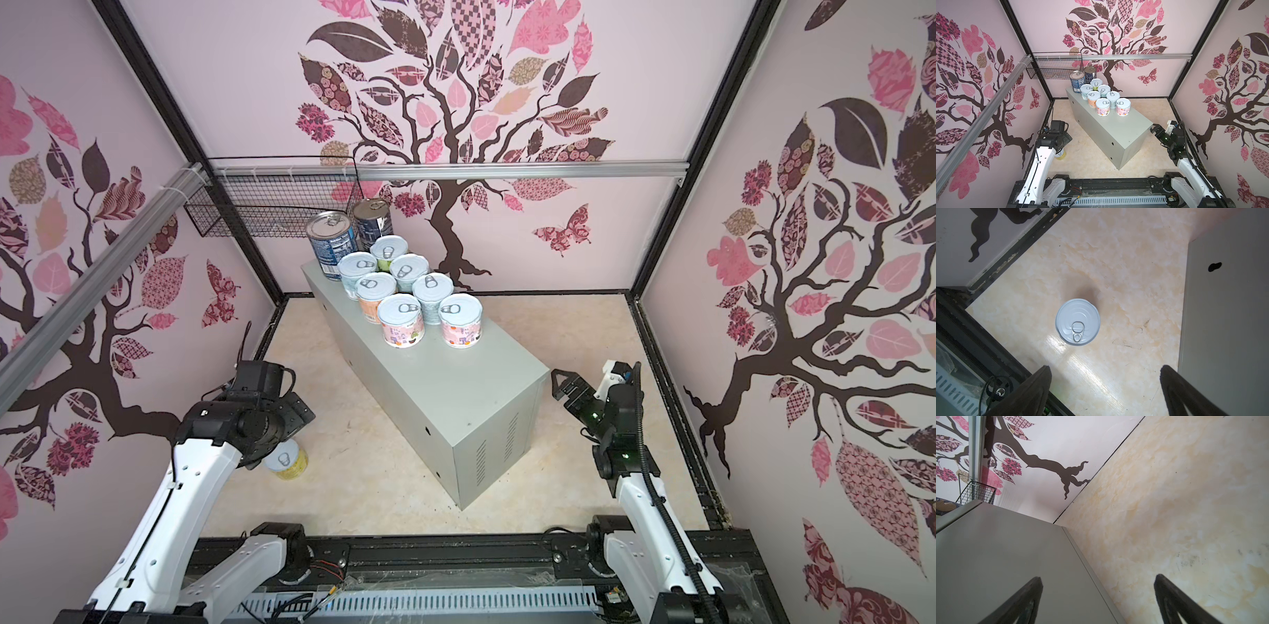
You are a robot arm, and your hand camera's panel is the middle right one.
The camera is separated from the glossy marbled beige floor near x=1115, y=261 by 0.261 metres.
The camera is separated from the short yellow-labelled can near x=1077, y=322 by 0.195 metres.
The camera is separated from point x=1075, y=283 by 0.253 metres.
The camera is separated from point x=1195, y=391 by 0.067 metres.
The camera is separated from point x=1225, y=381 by 0.180 metres.
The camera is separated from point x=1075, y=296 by 0.253 metres.
